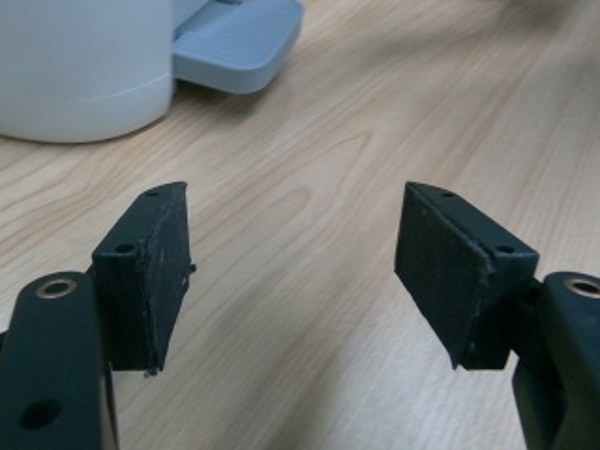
Out of pixel (194, 77) and pixel (407, 47), which is closer in?
a) pixel (194, 77)
b) pixel (407, 47)

a

Out of pixel (434, 216) and pixel (197, 231), which is closer in?
a) pixel (434, 216)
b) pixel (197, 231)

a

Out of pixel (77, 173) and pixel (475, 334), which is closer in?
a) pixel (77, 173)
b) pixel (475, 334)

b

What depth would a depth sensor at the camera report for pixel (559, 203)?
a) 184 mm
b) 602 mm
c) 333 mm

a

Pixel (77, 173) from pixel (434, 216), distance?
a) 123 mm
b) 66 mm

a

What's the spatial distance between pixel (197, 231) and pixel (194, 77)?
a) 62 mm
b) 131 mm

a

